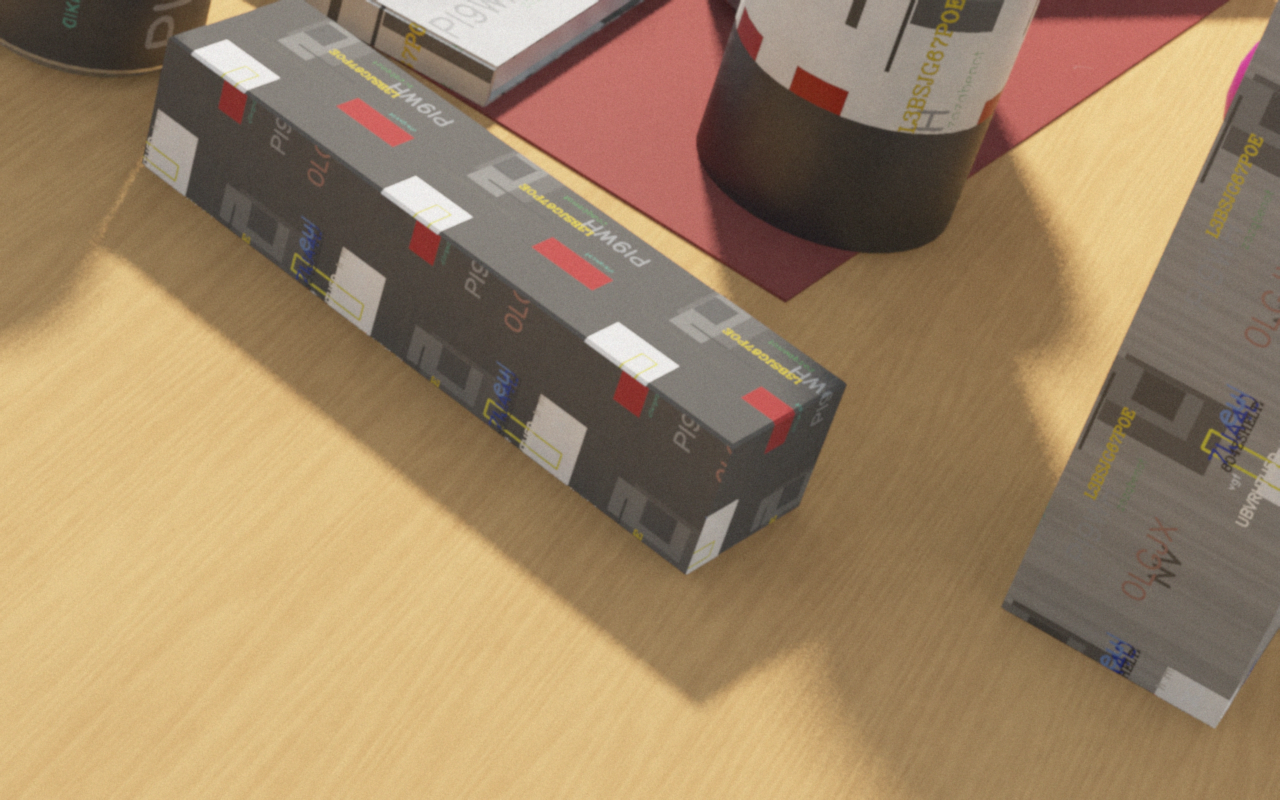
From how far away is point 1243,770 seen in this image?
0.707 metres

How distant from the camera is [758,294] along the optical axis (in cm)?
81.0

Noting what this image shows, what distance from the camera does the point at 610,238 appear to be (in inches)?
29.04

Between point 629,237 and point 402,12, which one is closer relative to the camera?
point 629,237

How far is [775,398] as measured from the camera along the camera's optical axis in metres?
0.703

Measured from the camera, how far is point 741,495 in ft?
2.313

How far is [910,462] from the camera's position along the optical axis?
30.23 inches

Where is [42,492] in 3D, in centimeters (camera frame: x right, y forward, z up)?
(-13.1, 66.9, -2.0)

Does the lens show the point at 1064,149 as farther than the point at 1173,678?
Yes

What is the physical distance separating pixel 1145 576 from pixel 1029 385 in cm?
11.4

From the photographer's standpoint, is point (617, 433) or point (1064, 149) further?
point (1064, 149)

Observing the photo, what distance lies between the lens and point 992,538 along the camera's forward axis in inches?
29.60

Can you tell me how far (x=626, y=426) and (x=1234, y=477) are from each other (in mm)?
138

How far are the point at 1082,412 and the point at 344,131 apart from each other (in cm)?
21.1

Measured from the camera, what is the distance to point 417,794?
62.7 centimetres

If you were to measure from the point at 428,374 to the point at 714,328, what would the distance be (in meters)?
0.072

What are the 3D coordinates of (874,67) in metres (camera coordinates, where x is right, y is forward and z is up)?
(0.062, 0.803, 0.087)
